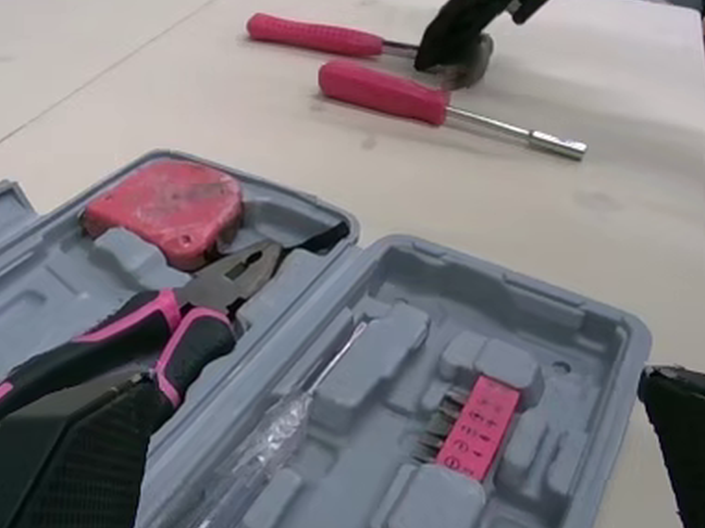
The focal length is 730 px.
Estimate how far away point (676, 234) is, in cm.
37.4
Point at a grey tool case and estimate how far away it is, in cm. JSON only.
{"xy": [456, 317], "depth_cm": 30.3}
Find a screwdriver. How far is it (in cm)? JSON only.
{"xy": [361, 86], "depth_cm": 45.4}
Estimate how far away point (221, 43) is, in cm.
52.4
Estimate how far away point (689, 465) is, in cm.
9.0
